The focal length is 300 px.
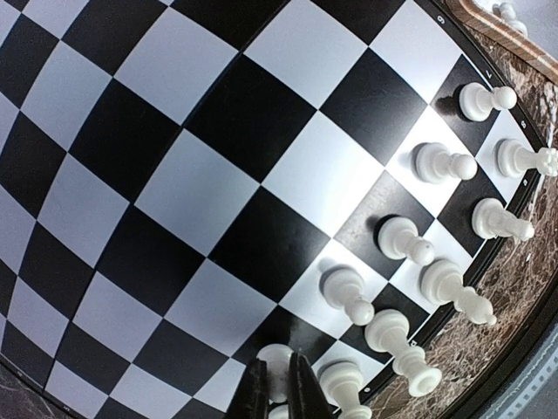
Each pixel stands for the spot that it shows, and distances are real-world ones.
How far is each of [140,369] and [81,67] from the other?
0.408 ft

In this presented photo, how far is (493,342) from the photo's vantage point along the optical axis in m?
0.148

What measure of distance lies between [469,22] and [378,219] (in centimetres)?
11.1

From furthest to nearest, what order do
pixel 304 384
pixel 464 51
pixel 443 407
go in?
pixel 443 407
pixel 464 51
pixel 304 384

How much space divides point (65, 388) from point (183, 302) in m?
0.094

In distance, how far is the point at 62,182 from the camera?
0.092 m

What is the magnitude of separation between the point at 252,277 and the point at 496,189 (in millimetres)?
112

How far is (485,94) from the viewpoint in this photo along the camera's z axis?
88mm

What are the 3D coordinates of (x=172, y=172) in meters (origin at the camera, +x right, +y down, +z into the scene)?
(-0.033, -0.013, 0.095)

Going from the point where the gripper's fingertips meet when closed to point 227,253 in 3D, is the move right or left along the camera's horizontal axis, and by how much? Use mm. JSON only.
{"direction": "left", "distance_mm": 18}

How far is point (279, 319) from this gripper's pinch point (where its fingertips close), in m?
0.021

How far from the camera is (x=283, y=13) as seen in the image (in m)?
0.088

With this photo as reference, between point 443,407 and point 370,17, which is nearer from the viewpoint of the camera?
point 370,17

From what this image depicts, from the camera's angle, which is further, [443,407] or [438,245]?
[443,407]

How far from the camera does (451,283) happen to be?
0.100 meters

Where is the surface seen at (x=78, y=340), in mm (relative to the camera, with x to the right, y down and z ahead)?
(-86, 57, 105)

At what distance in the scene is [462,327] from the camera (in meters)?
0.141

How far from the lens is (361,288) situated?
102mm

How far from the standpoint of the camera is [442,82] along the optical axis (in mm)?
97

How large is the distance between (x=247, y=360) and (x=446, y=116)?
4.98 inches

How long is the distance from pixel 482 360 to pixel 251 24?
23.1cm

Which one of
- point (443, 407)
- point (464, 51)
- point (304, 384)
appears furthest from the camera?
point (443, 407)

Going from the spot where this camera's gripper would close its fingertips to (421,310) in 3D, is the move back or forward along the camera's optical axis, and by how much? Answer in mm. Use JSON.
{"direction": "forward", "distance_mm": 22}

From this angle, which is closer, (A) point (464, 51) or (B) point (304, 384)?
(B) point (304, 384)

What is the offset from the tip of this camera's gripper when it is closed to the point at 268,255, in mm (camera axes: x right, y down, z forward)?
(-4, -38, 11)

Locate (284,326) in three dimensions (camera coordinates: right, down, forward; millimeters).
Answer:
(5, 45, 110)

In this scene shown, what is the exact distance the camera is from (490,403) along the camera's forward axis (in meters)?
0.163
